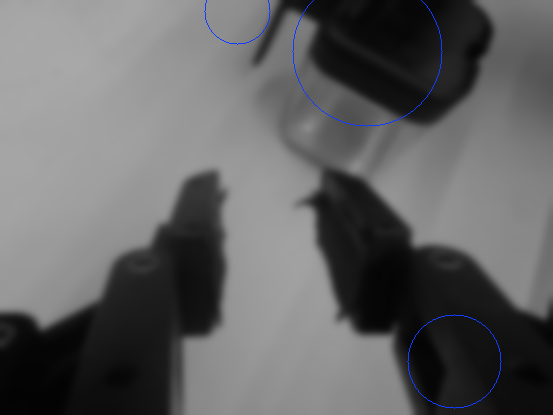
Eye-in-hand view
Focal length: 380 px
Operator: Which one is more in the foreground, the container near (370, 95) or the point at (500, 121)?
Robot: container near (370, 95)
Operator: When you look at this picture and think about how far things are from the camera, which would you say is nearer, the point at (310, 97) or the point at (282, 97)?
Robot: point at (310, 97)
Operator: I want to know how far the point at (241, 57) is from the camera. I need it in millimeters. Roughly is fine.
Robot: 261
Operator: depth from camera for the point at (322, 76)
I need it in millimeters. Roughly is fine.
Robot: 182
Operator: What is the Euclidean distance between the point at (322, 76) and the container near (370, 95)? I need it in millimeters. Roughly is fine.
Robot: 26
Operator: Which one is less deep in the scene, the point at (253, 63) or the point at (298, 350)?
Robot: point at (298, 350)
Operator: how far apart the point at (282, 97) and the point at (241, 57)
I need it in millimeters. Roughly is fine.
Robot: 43
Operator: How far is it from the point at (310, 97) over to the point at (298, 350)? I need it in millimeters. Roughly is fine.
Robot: 131
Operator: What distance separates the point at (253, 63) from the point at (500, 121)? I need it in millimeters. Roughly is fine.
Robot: 192
